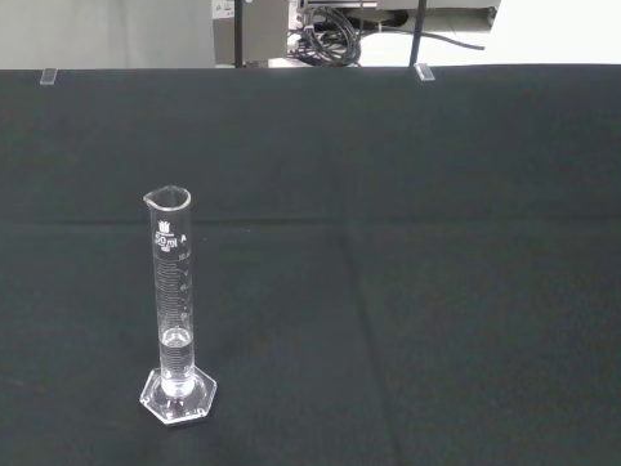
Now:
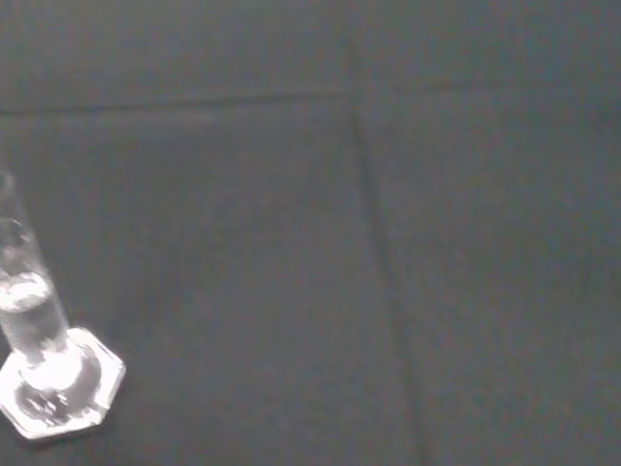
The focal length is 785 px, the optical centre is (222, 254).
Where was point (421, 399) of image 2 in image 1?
[391, 408]
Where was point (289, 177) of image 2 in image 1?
[302, 272]
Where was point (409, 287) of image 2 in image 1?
[380, 344]
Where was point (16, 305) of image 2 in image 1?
[175, 344]
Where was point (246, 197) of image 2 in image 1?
[277, 284]
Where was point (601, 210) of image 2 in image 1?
[490, 303]
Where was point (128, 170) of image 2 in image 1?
[198, 262]
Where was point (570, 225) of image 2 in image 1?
[472, 311]
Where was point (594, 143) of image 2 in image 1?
[487, 261]
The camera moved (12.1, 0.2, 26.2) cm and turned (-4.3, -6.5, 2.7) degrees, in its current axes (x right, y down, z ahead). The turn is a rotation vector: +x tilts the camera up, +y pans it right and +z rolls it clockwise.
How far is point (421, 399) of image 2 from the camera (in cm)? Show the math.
Same point in image 1: (391, 408)
Lens distortion: small
With the camera's turn undone = (391, 408) rotated by (4.3, 6.5, -2.7) degrees = (490, 341)
Shift in x = 490 - 421 = 69 px
Pixels from centre = 490 - 222 = 268 px
Depth = (focal length · move right - pixels from centre · move ahead) / shift = (785 · 12.1 - 268 · 26.2) / 69 = (9498.5 - 7021.6) / 69 = 2476.9 / 69 = 35.9 cm
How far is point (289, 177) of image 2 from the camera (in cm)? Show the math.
Same point in image 1: (302, 272)
Lens distortion: small
With the camera's turn undone = (302, 272) rotated by (4.3, 6.5, -2.7) degrees = (393, 207)
Shift in x = 393 - 289 = 104 px
Pixels from centre = 393 - 222 = 171 px
Depth = (focal length · move right - pixels from centre · move ahead) / shift = (785 · 12.1 - 171 · 26.2) / 104 = (9498.5 - 4480.2) / 104 = 5018.3 / 104 = 48.3 cm
